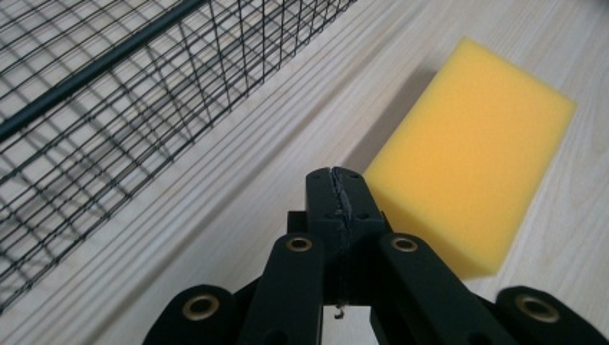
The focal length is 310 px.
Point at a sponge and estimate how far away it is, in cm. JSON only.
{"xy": [466, 151], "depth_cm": 14.7}
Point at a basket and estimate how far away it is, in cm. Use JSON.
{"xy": [108, 108], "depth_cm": 16.7}
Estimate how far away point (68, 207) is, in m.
0.148
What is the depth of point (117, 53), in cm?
8.5
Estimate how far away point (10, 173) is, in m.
0.148
